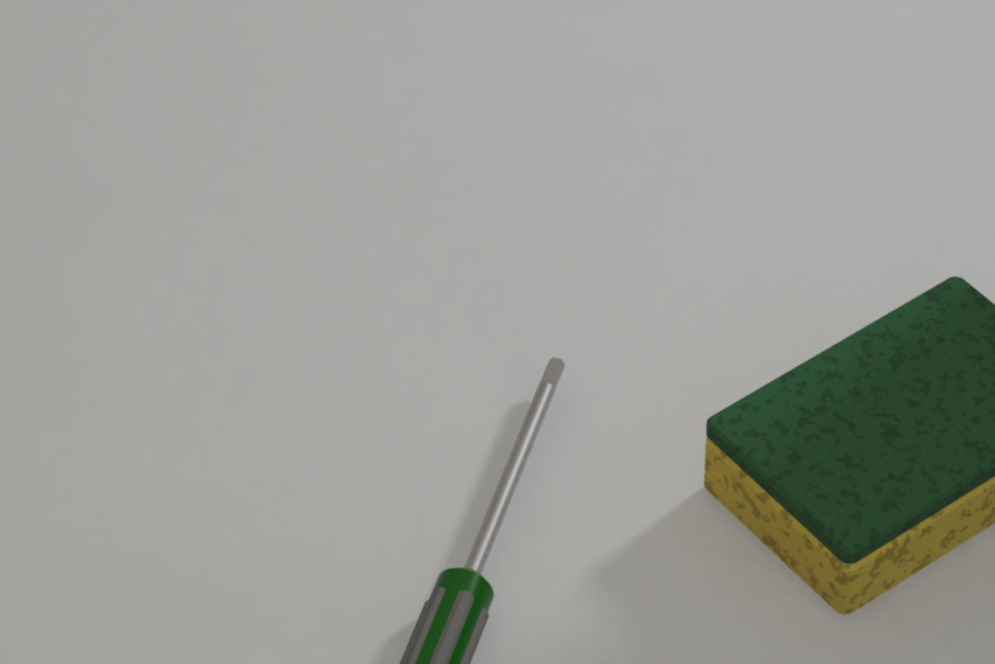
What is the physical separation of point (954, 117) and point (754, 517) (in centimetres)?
17.5

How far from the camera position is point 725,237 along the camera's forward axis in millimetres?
877

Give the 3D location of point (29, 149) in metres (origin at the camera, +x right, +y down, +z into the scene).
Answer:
(-0.137, -0.054, 0.909)

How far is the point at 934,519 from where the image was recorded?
0.778 m

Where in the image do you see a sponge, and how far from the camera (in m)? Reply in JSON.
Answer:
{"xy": [869, 449], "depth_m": 0.784}

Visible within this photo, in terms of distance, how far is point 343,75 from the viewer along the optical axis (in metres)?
0.929

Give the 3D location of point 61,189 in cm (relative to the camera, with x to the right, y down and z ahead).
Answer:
(-12.6, -4.1, 89.7)

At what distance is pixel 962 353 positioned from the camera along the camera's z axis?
2.647 feet

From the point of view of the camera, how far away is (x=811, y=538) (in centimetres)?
77.4

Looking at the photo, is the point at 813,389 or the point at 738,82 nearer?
the point at 813,389

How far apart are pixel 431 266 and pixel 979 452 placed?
6.82 inches

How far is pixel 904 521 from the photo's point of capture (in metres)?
0.768

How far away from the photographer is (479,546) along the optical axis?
78.6 cm

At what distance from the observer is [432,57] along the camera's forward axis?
3.065ft

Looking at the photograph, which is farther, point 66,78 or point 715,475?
point 66,78

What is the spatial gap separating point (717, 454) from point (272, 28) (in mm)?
232

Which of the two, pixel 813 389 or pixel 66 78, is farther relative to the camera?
pixel 66 78

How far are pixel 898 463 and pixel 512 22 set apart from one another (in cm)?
22.9
